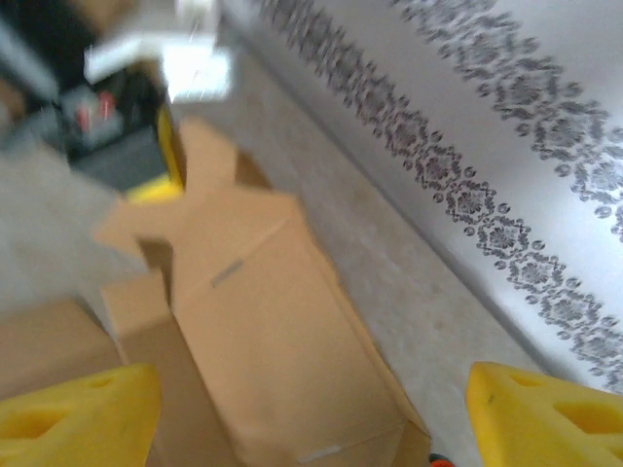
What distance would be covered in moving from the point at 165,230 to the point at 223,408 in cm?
15.6

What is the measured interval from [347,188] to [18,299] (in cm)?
36.2

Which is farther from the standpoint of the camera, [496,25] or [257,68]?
[257,68]

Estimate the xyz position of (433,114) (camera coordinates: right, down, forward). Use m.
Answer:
(0.147, -0.149, 0.460)

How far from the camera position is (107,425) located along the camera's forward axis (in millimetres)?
71

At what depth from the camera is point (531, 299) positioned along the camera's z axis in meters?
0.493

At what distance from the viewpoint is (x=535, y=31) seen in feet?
1.182

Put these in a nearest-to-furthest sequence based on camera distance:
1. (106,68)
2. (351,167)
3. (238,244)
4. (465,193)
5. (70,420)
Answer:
(70,420)
(106,68)
(238,244)
(465,193)
(351,167)

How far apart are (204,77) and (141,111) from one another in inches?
1.89

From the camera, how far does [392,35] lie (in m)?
0.445

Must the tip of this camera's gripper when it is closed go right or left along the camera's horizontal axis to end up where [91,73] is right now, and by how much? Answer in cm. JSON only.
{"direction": "left", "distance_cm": 11.5}

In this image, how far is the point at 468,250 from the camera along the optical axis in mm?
516

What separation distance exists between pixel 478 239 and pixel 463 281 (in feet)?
0.206

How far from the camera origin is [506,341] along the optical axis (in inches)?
19.60

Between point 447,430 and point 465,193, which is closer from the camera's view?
point 447,430

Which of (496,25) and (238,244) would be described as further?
(496,25)

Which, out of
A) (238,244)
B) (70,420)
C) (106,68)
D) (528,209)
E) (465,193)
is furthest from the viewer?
(465,193)

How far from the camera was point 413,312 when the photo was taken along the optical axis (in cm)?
45.3

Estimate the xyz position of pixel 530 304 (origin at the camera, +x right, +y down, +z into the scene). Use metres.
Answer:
(0.286, 0.087, 0.497)

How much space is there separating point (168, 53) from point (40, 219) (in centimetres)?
22.0

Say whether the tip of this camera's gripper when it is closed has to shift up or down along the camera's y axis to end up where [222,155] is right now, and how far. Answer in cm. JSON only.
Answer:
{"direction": "up", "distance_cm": 9.3}

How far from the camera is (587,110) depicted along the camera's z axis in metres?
0.364

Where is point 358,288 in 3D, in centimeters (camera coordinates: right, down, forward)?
(5.3, 5.8, 43.4)

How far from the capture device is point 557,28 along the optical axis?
34.9 cm

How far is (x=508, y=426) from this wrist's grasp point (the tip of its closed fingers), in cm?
4.3

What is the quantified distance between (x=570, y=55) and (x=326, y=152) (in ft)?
0.926

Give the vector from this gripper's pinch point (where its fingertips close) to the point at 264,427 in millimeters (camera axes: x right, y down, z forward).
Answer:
(-39, 119, 216)
